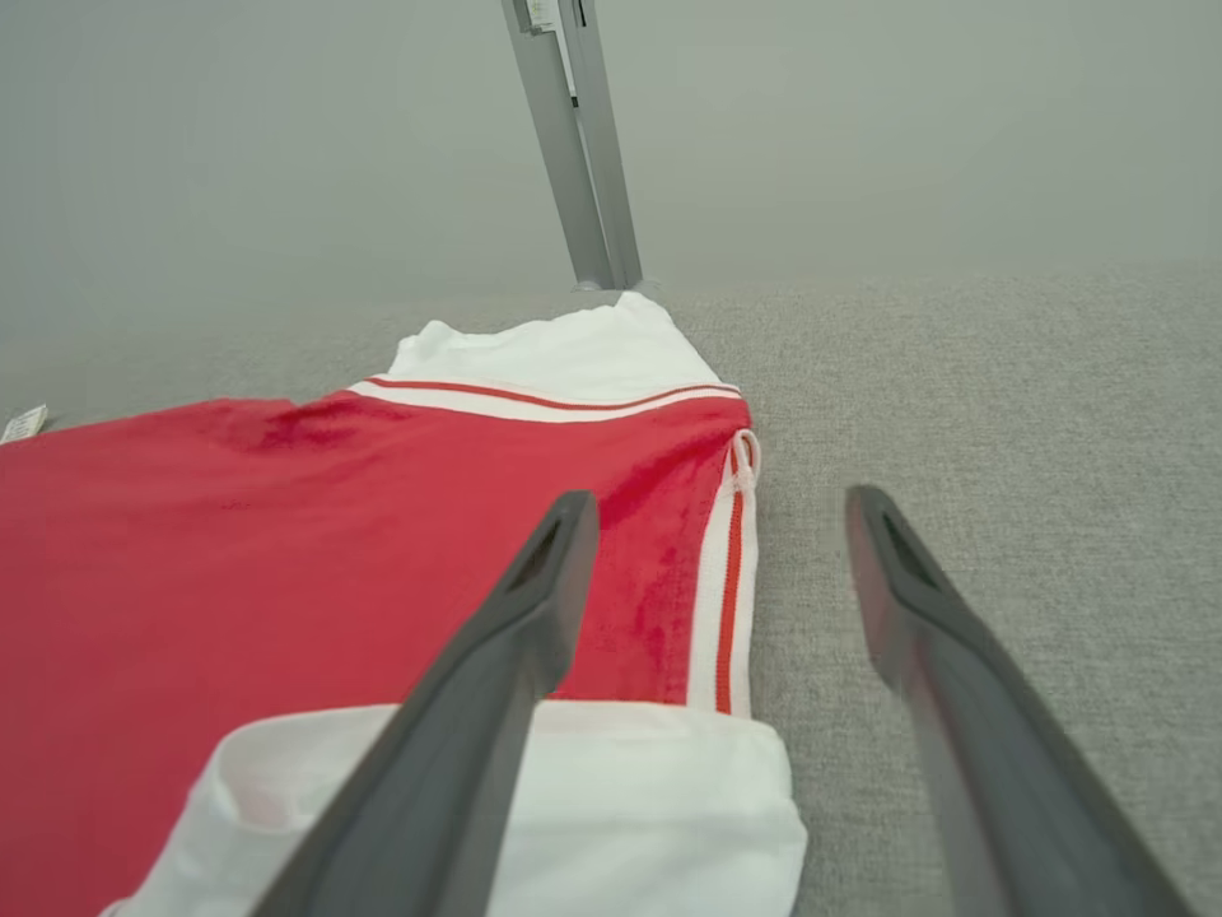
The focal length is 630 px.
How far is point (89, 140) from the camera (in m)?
0.638
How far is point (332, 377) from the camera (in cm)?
30.1
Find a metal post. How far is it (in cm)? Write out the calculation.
Location: (577, 142)
Edge pixels: (540, 149), (617, 134)
Span in the image = √((617 - 540)² + (149 - 134)²) = 78 px
Real span ≈ 7.6 cm
Depth = focal length × real span / span in the image = 630 × 7.6 / 78 = 61.4 cm
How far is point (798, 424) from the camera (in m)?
0.232
